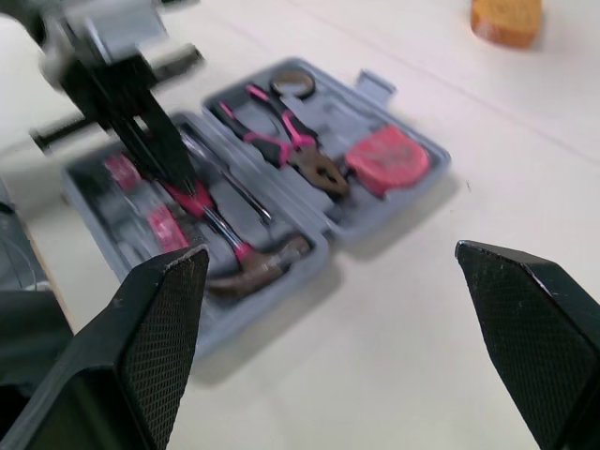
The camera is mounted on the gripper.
Question: Looking at this photo, what's the depth of pixel (442, 144)?
Answer: 316 millimeters

Question: Looking at this photo, what's the depth of pixel (121, 237)?
Answer: 259 millimeters

Question: Looking at this photo, what's the depth of pixel (127, 183)?
Answer: 275 millimeters

